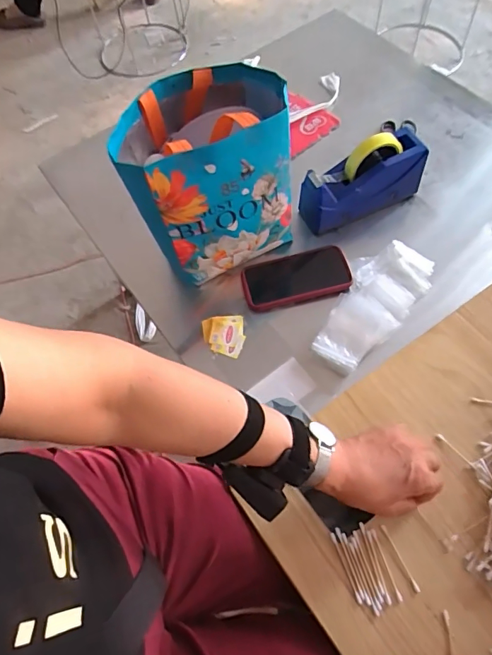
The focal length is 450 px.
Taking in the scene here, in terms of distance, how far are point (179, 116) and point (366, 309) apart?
405 mm

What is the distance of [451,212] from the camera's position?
0.811 m

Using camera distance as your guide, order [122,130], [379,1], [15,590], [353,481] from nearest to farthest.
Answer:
[15,590] → [353,481] → [122,130] → [379,1]

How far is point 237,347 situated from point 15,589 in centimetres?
49.7

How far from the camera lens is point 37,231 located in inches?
56.85

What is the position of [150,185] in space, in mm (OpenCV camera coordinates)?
(-120, -178, 569)

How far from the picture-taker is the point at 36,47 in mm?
1999

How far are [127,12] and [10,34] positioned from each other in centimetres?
56.6

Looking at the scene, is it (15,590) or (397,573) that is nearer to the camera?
(15,590)

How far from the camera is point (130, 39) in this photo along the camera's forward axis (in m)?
1.918

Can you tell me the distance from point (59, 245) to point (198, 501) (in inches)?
45.21

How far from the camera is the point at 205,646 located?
467 millimetres

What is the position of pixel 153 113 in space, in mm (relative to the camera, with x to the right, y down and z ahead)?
(-133, -306, 652)

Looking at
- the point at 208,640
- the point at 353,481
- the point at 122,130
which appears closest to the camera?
the point at 353,481

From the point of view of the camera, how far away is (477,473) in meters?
0.520

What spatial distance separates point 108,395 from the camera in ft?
1.104

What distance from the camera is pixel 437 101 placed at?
37.32 inches

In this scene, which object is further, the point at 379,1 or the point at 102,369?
the point at 379,1

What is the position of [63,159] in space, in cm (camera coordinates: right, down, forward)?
(-38.8, -35.7, 96.8)

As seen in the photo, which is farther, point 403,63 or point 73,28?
point 73,28

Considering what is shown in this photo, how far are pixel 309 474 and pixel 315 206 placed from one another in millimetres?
475

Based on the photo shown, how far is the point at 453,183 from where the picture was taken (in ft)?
2.683

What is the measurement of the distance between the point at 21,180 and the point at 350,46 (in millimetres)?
1166
